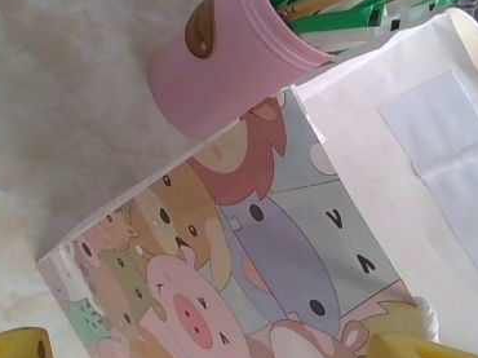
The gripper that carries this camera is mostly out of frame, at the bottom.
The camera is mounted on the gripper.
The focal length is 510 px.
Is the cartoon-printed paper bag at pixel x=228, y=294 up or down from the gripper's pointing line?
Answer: down
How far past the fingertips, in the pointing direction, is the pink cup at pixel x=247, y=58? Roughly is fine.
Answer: 30 cm
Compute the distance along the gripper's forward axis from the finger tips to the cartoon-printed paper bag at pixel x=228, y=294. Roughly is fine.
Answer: 9 cm
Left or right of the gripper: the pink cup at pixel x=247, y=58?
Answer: right
